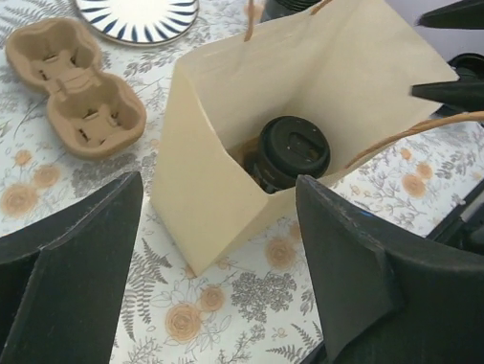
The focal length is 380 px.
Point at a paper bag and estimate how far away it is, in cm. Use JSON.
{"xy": [338, 66], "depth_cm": 41.0}
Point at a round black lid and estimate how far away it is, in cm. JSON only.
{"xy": [293, 144], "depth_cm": 43.3}
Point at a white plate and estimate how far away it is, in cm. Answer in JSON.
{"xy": [138, 0], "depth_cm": 63.0}
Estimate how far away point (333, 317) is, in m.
0.100
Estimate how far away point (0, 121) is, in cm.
48.1
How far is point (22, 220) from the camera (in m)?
0.431
